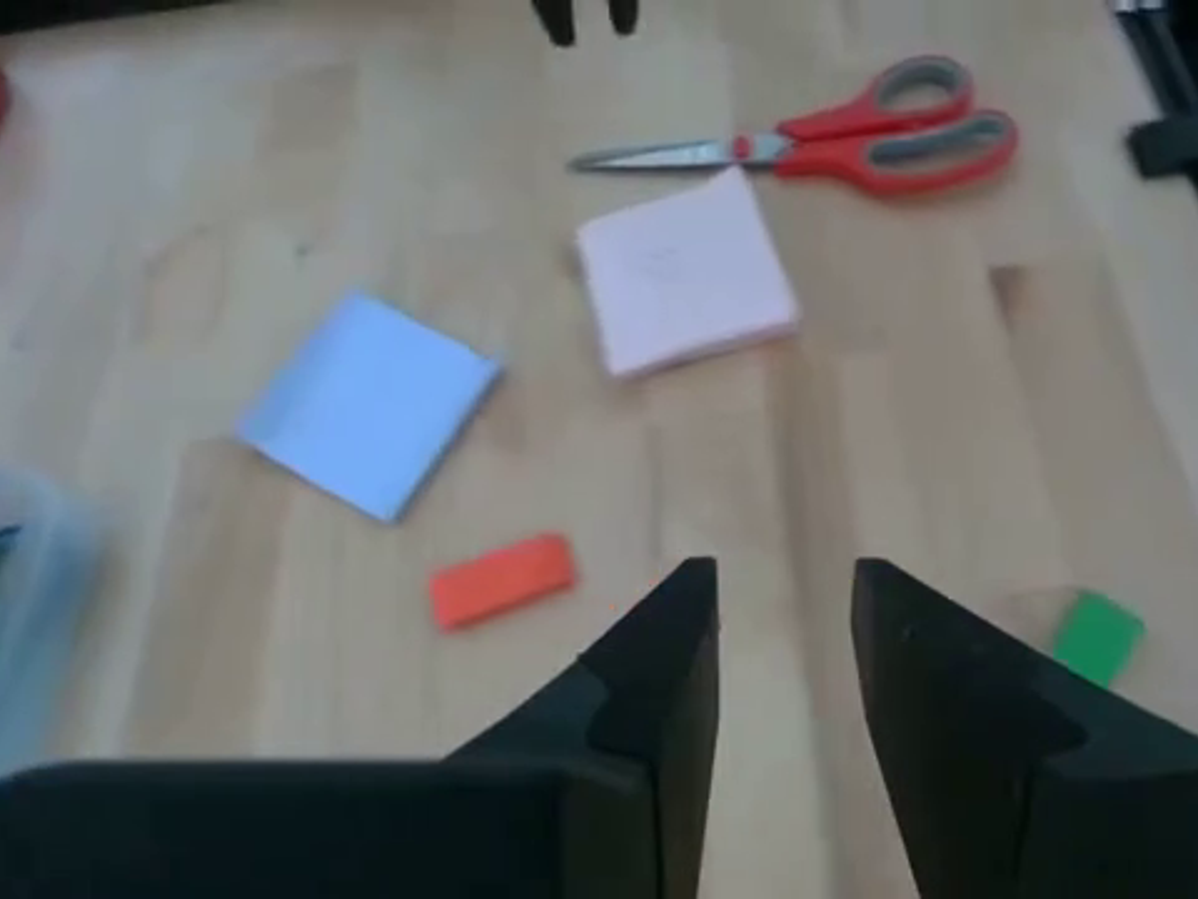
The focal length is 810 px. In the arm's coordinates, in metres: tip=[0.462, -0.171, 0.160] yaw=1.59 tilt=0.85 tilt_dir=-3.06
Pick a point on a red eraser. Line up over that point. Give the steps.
Red eraser: pixel (505, 578)
Going straight down, the gripper lands at: (787, 765)
Offset right in the image ~ -0.095 m
Offset up in the image ~ 0.061 m
Image right, in the arm's axes = (cos(yaw), sin(yaw)) = (cos(1.59), sin(1.59)) = (-0.019, 1.000)
Image up, in the arm's axes = (-sin(yaw), cos(yaw)) = (-1.000, -0.019)
Move = offset right * image right + offset up * image up = -0.095 * (-0.019, 1.000) + 0.061 * (-1.000, -0.019) = (-0.059, -0.096) m
New position = tip + move = (0.462, -0.171) + (-0.059, -0.096) = (0.403, -0.267) m
Length of the move = sqrt((-0.059)**2 + (-0.096)**2) = 0.113 m
Lined up to begin with (within 0.02 m)? 0.113 >= 0.02, so no
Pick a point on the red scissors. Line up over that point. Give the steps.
Red scissors: pixel (867, 141)
Going straight down, the gripper lands at: (787, 765)
Offset right in the image ~ 0.045 m
Offset up in the image ~ 0.248 m
Image right, in the arm's axes = (cos(yaw), sin(yaw)) = (cos(1.59), sin(1.59)) = (-0.019, 1.000)
Image up, in the arm's axes = (-sin(yaw), cos(yaw)) = (-1.000, -0.019)
Move = offset right * image right + offset up * image up = 0.045 * (-0.019, 1.000) + 0.248 * (-1.000, -0.019) = (-0.249, 0.040) m
New position = tip + move = (0.462, -0.171) + (-0.249, 0.040) = (0.213, -0.131) m
Length of the move = sqrt((-0.249)**2 + 0.040**2) = 0.252 m
Lined up to begin with (within 0.02 m)? 0.252 >= 0.02, so no
